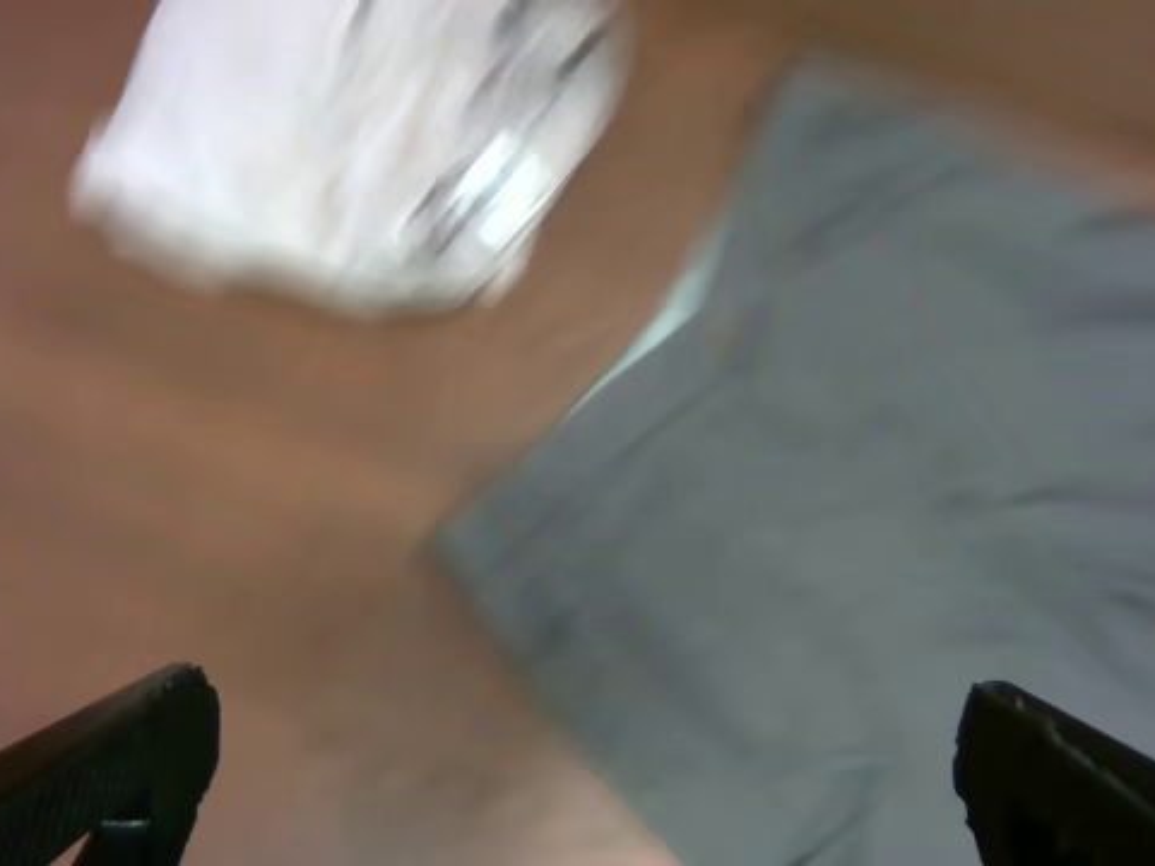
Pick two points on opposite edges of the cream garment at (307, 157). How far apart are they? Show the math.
Physical span: about 29.9 cm
Endpoints: (80, 157), (583, 157)
Span in pixels = 583 - 80 = 503 px
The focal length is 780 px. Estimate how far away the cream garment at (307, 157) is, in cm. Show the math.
Depth = focal length * physical span / span in pixels = 780 * 29.9 / 503 = 46.4 cm
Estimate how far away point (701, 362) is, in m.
0.502
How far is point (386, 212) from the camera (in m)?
0.451
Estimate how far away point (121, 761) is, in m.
0.076
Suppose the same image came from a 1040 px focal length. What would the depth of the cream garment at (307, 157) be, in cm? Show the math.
Depth = focal length * physical span / span in pixels = 1040 * 29.9 / 503 = 61.8 cm
